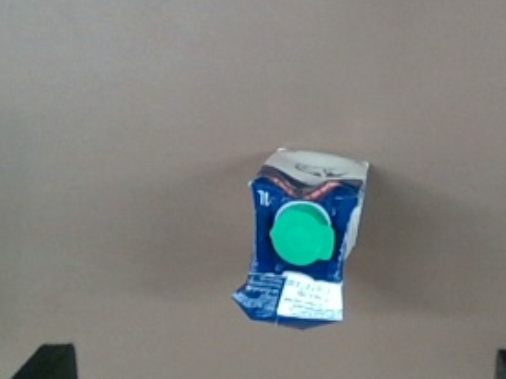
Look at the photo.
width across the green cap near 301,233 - 3.4 cm
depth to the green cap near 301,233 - 38.6 cm
